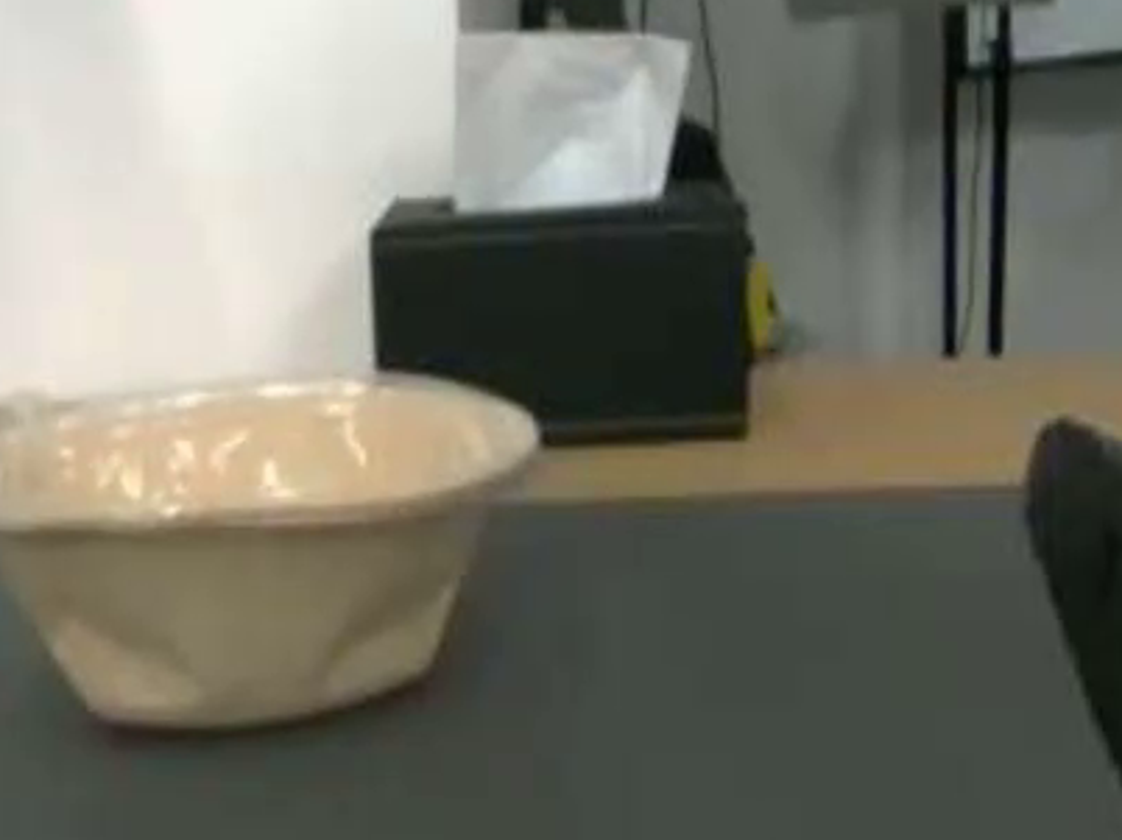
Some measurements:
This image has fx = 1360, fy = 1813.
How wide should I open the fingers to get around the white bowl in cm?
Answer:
15.8 cm
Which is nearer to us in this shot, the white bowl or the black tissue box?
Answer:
the white bowl
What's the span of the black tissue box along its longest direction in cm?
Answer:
19.5 cm
